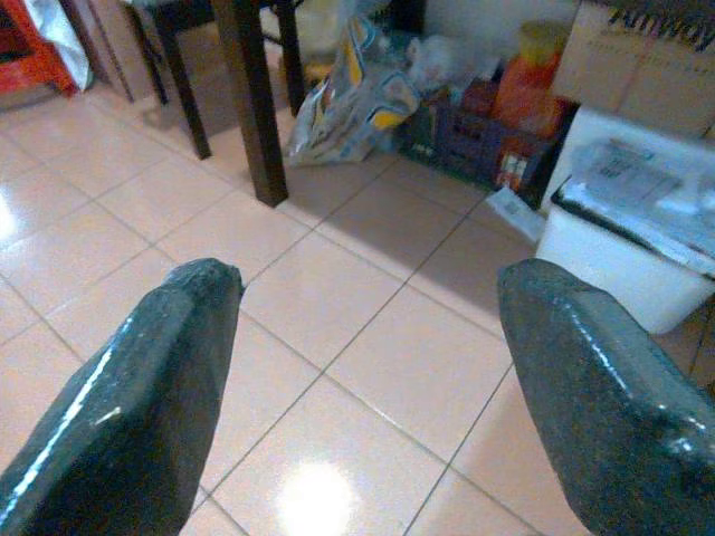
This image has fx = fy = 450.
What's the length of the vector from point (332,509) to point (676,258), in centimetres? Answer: Approximately 68.0 cm.
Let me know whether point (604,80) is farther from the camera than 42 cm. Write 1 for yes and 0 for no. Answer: 1
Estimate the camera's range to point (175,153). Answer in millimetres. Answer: 1300 mm from the camera.
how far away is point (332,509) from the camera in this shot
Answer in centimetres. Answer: Close to 70.9 cm.
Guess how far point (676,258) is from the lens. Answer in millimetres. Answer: Roughly 731 mm.
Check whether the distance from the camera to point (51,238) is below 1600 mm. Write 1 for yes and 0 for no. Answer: 1
